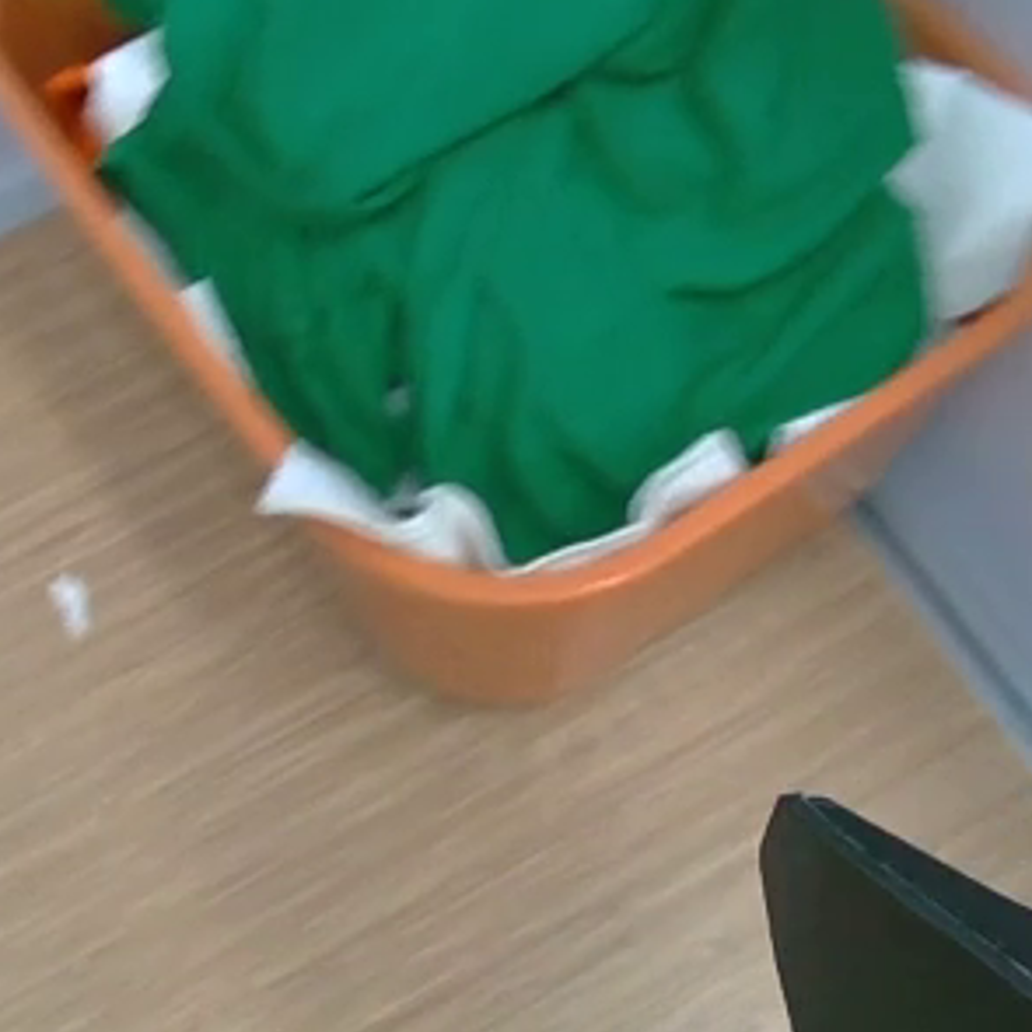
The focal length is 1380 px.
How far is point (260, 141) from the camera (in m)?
0.415
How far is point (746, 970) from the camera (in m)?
0.515
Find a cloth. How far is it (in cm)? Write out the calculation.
Pixel: (526, 134)
Endpoints: (124, 195), (890, 195)
Span in the image = 890 - 124 = 766 px
Physical span ~ 24.9 cm
Distance from the camera = focal length * physical span / span in the image = 1380 * 24.9 / 766 = 44.9 cm
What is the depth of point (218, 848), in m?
0.539
